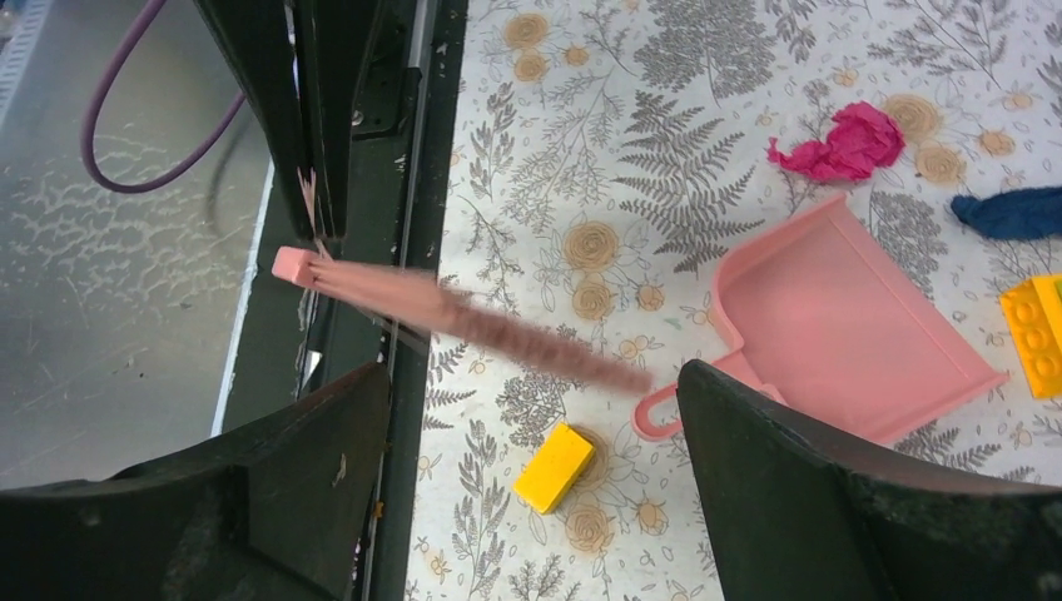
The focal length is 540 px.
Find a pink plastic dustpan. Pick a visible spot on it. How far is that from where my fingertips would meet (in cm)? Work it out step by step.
Where the fingertips would meet: at (533, 373), depth: about 14.9 cm
Pink plastic dustpan: at (838, 337), depth: about 33.7 cm
Ahead = object depth - fingertip depth = 33.7 - 14.9 = 18.8 cm
Right of the fingertips: about 19.0 cm
Down from the fingertips: about 0.1 cm
Straight-line distance = sqrt(ahead^2 + right^2 + down^2) = sqrt(18.8^2 + 19.0^2 + 0.1^2) = 26.7 cm
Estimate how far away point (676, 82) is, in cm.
42.1
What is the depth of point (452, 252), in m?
0.411
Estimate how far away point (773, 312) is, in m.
0.349
